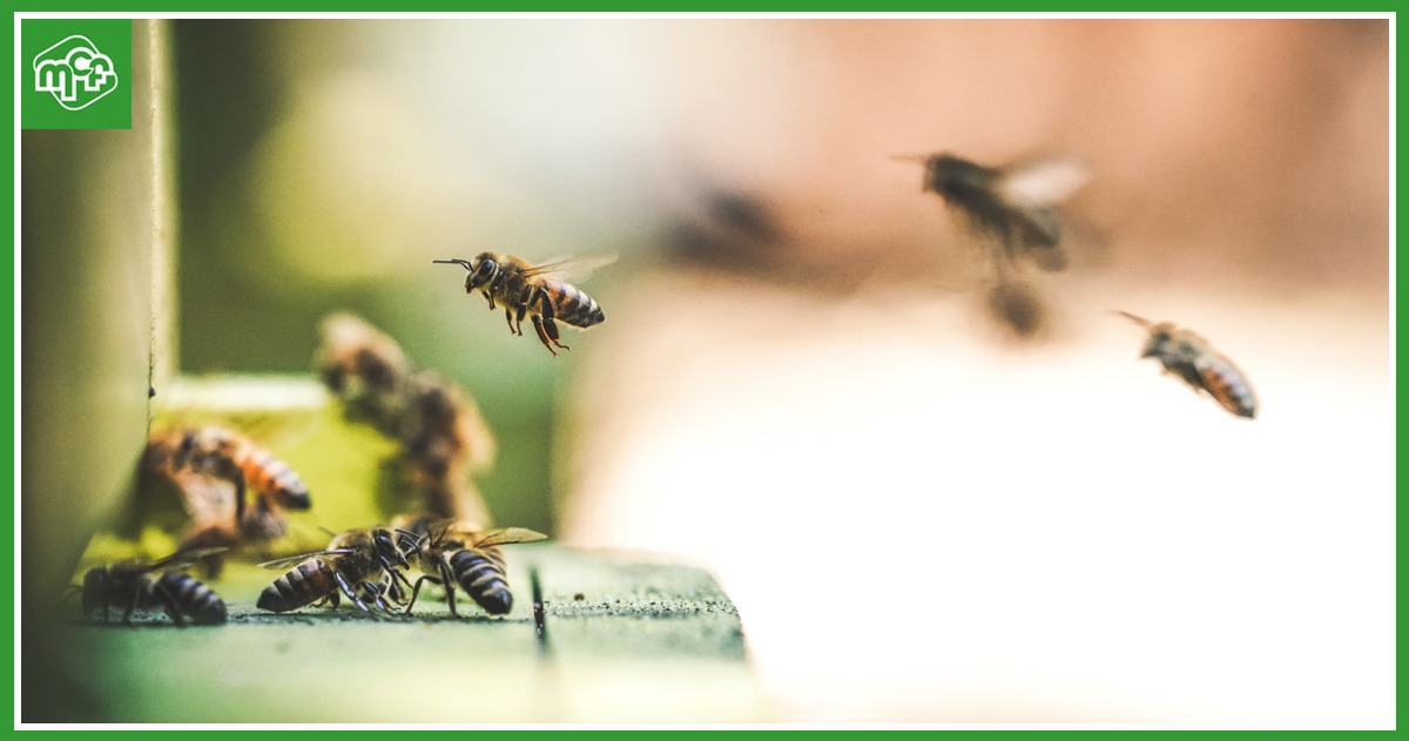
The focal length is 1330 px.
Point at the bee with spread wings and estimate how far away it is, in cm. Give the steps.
Location: (1010, 200)
Opposite edges: (901, 157), (1062, 221)
Apparent size = √((1062 - 901)² + (221 - 157)²) = 173 px
Real size ≈ 1.4 cm
Depth = focal length × real size / apparent size = 1330 × 1.4 / 173 = 10.8 cm
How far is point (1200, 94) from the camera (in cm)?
10.6
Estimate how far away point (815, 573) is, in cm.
10.8
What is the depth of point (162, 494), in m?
0.103
